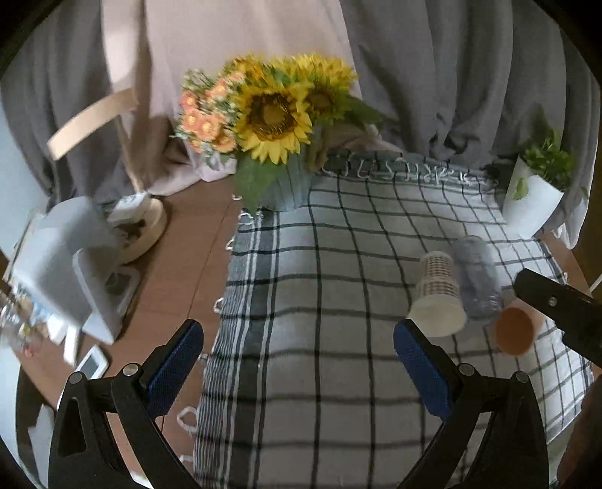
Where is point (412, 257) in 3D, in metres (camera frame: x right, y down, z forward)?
(0.176, 0.004, 0.327)

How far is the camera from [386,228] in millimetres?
370

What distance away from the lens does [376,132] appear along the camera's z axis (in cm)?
46.7

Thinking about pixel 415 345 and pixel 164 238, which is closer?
pixel 415 345

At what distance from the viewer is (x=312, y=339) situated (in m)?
0.26

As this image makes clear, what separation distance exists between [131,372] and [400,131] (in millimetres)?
581

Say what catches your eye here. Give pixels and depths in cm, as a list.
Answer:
- paper cup [438, 295]: 21.3 cm
- sunflowers [271, 113]: 21.8 cm

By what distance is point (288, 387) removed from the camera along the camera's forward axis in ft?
0.73

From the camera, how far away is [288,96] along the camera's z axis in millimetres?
198

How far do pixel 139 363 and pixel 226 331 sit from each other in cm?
14.5

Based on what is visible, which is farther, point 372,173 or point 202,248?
point 372,173

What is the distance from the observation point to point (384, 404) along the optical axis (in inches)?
7.84

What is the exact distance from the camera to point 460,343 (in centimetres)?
23.0

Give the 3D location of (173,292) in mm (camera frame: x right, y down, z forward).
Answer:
(-193, 57, 318)

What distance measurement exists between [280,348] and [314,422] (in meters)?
0.10

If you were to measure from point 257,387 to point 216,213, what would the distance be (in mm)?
332

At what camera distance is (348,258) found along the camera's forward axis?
332 mm

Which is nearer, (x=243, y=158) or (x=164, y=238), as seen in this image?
(x=243, y=158)
